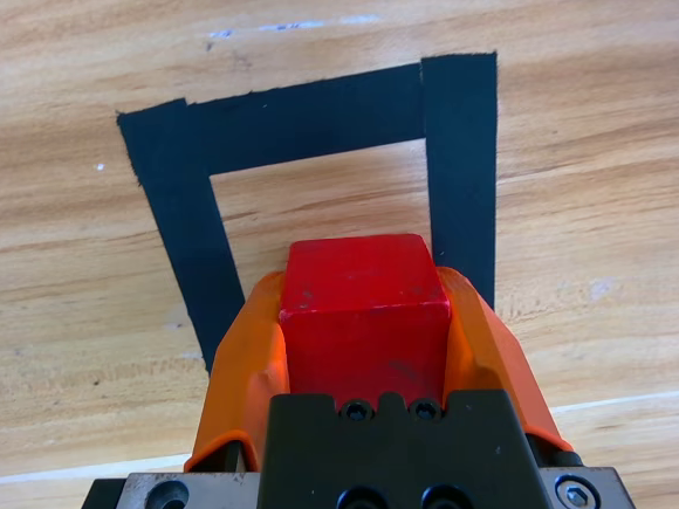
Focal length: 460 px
Camera-to-red cube at x=364, y=305 range? In inches, please. Number only. -> 4.3
Camera-to-black tape square at x=310, y=122 range? In inches, please. Number only. -> 5.0
Camera-to-pixel x=45, y=452 range? In inches, please. Number only. -> 7.0
Camera-to-pixel x=397, y=89 range? In inches, please. Number only. -> 4.9
Camera-to-pixel x=260, y=287 range? In inches, please. Number only. -> 5.1
Camera-to-pixel x=79, y=132 range? In inches, please. Number only. -> 4.9
Could you estimate how far pixel x=165, y=435 is from the camera? In inches, please. Number only. -> 7.0
How far is the black tape square at x=310, y=122 located from the red cube at x=364, y=305? In inches, please. Number only. -> 2.1
